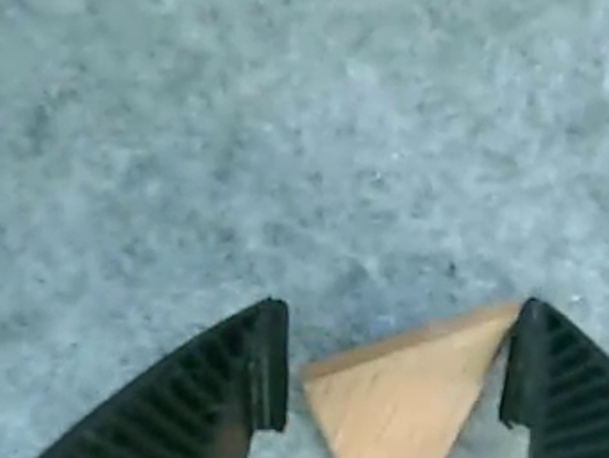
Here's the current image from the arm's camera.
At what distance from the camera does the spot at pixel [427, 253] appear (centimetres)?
~12.7 centimetres
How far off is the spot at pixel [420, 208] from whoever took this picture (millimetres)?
~125 millimetres
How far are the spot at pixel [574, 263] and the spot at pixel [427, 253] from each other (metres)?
~0.023 metres
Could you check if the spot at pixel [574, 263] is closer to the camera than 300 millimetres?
Yep
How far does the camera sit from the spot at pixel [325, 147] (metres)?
~0.124 metres
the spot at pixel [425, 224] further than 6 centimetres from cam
Yep
